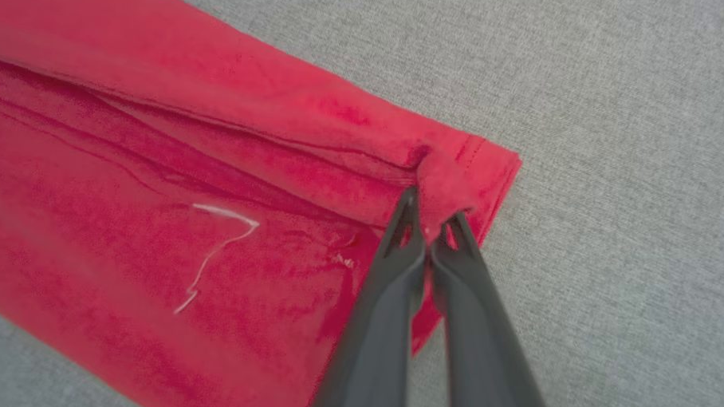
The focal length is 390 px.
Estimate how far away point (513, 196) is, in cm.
16.1
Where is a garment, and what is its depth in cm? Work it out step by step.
Pixel: (156, 175)
Endpoints: (58, 349), (213, 18)
Span in the image = √((213 - 58)² + (349 - 18)²) = 365 px
Real span ≈ 14.4 cm
Depth = focal length · real span / span in the image = 390 · 14.4 / 365 = 15.4 cm
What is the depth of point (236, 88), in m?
0.160
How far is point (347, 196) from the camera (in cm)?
14.9
